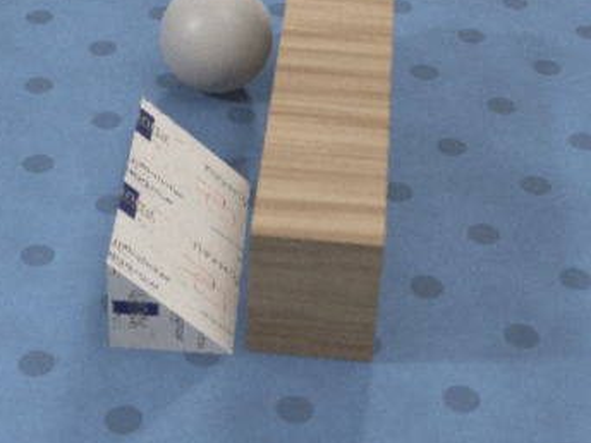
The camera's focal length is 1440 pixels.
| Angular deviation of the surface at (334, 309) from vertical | 0° |
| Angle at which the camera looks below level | 39° |
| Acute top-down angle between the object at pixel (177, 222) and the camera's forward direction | 0° |
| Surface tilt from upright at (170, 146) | 48° |
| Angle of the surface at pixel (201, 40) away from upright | 26° |
